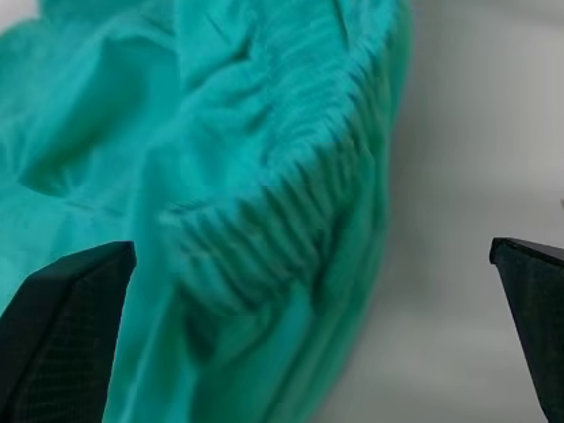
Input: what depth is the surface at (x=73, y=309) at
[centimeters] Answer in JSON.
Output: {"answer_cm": 7.3}
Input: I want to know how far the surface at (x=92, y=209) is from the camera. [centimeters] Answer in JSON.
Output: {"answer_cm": 16.9}
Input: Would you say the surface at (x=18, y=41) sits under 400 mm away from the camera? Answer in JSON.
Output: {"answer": true}
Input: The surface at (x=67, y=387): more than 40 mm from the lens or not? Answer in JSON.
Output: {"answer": true}
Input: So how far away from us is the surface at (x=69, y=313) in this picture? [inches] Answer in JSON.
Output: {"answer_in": 2.8}
